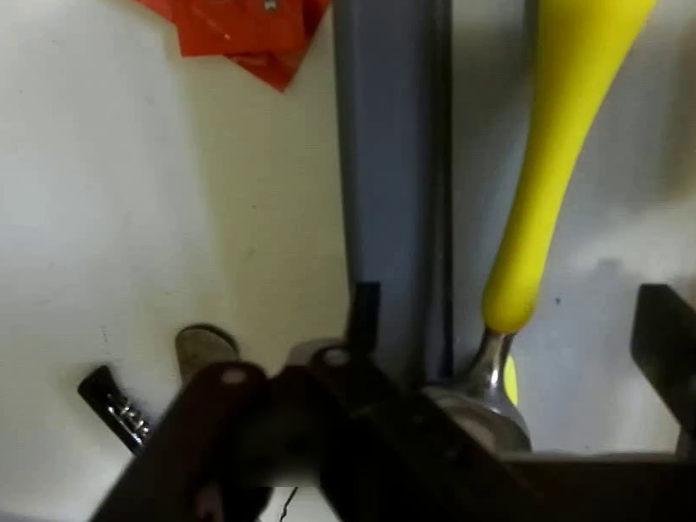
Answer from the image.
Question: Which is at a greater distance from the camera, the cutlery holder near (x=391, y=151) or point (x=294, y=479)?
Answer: The cutlery holder near (x=391, y=151) sits farther back.

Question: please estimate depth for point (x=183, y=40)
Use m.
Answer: Roughly 0.207 m.

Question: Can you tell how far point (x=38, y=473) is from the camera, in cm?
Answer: 35.6 cm or so.

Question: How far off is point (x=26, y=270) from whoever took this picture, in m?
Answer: It's about 0.282 m away.

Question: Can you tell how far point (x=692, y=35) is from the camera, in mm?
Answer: 170 mm, roughly.

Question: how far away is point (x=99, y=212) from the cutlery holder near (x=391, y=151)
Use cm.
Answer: They're about 14.4 cm apart.

